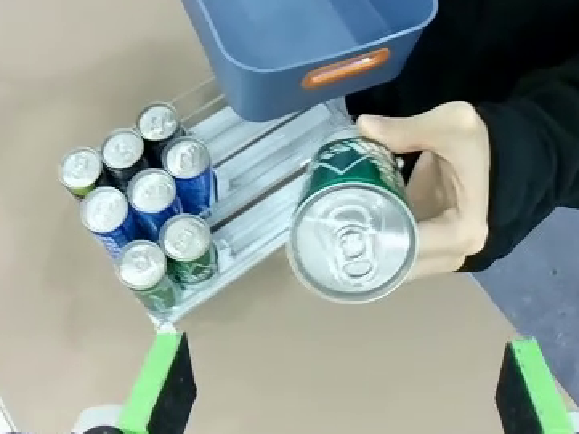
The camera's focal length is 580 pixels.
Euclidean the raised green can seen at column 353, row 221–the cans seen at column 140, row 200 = 0.428 meters.
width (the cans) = 0.052 meters.
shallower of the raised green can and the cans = The raised green can.
